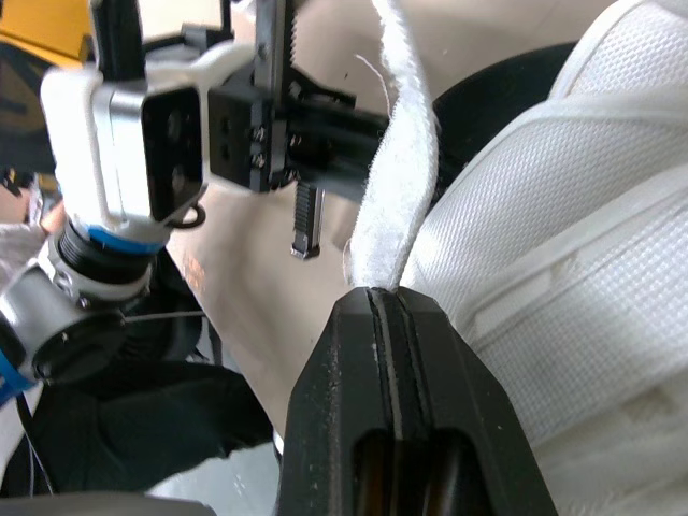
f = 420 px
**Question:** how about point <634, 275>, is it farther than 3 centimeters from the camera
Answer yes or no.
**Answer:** Yes.

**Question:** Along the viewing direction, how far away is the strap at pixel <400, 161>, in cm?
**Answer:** ~9.0 centimeters.

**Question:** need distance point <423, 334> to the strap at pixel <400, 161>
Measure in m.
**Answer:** ~0.040 meters.

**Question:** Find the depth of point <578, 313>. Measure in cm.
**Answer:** ~7.8 centimeters.

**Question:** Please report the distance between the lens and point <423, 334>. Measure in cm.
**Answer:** ~6.8 centimeters.

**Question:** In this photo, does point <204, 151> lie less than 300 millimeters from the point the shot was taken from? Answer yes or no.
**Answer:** Yes.

